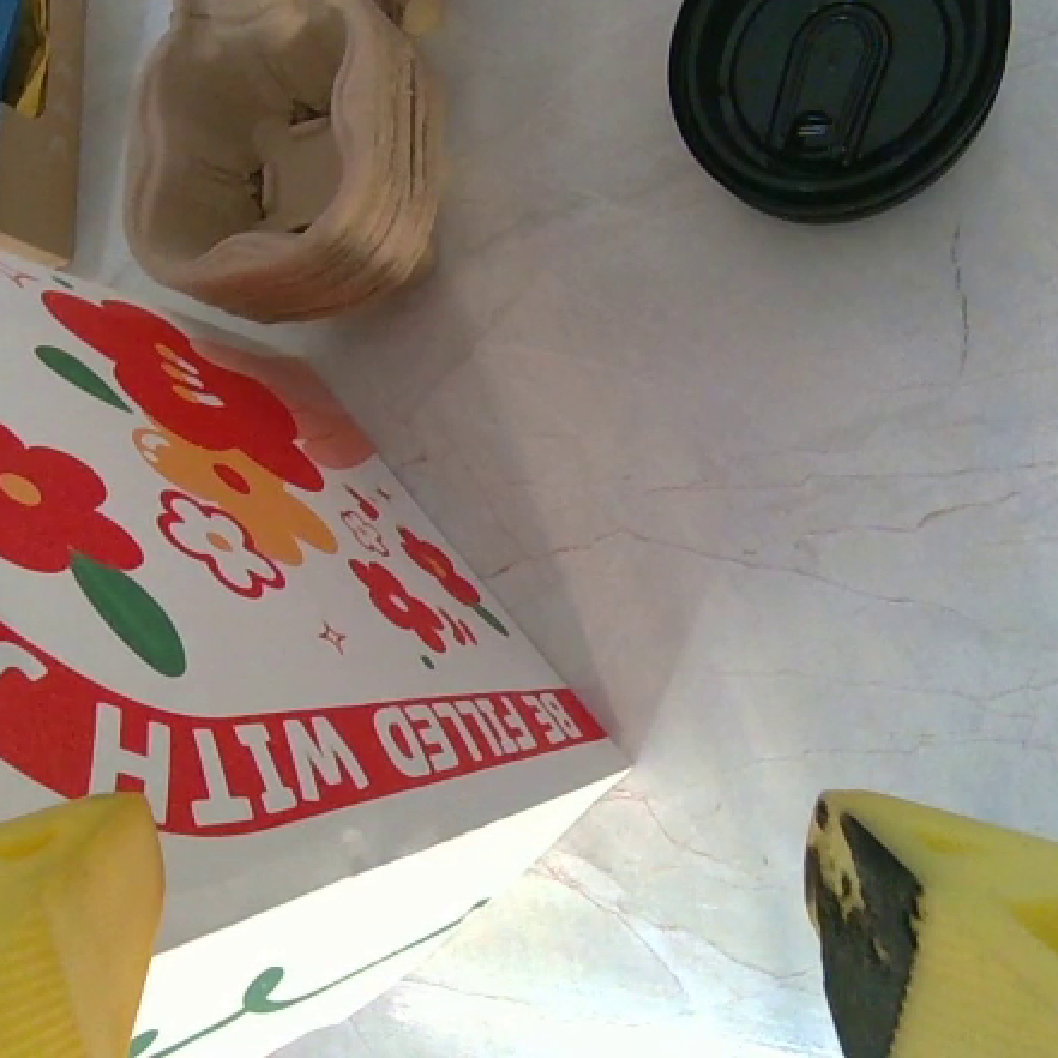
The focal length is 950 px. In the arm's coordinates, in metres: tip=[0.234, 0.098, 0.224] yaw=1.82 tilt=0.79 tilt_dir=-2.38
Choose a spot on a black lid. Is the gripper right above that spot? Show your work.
Black lid: pixel (843, 32)
Where the gripper would land: (801, 734)
Error right in the picture ≈ 0.034 m
Error up in the picture ≈ 0.202 m
Picture right, in the arm's axes = (cos(yaw), sin(yaw)) = (cos(1.82), sin(1.82)) = (-0.247, 0.969)
Picture up, in the arm's axes = (-sin(yaw), cos(yaw)) = (-0.969, -0.247)
Move = error right × picture right + error up × picture up = 0.034 × (-0.247, 0.969) + 0.202 × (-0.969, -0.247) = (-0.204, -0.017) m
New position = tip + move = (0.234, 0.098) + (-0.204, -0.017) = (0.030, 0.081) m
Length of the move = √((-0.204)² + (-0.017)²) = 0.205 m
Lined up (within 0.02 m)? 0.205 ≥ 0.02, so no
